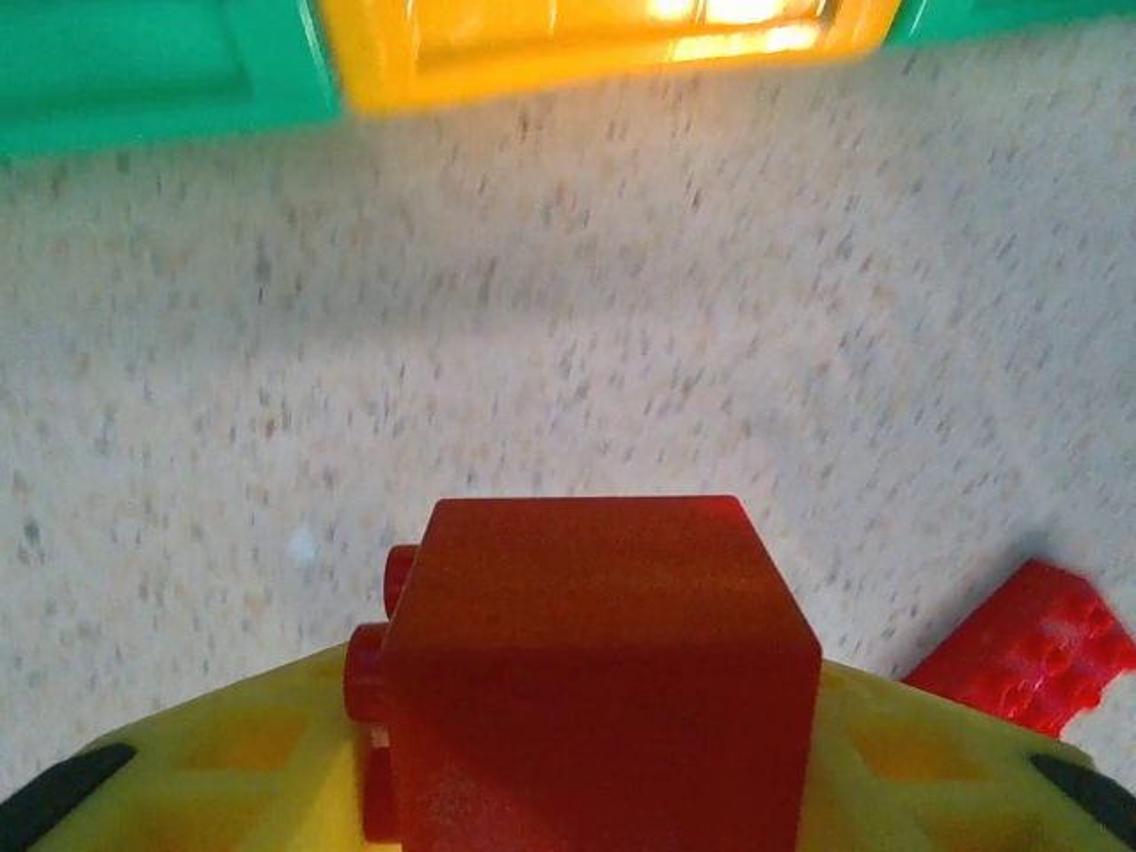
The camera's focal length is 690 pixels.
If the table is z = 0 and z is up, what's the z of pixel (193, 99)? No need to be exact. Approx. 33 mm.
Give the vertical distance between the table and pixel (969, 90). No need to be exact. Approx. 0 mm.
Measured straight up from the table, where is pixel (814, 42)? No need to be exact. Approx. 33 mm.
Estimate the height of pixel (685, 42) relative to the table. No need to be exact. Approx. 34 mm.
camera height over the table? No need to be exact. Approx. 182 mm.
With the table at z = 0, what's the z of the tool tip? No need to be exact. Approx. 94 mm.
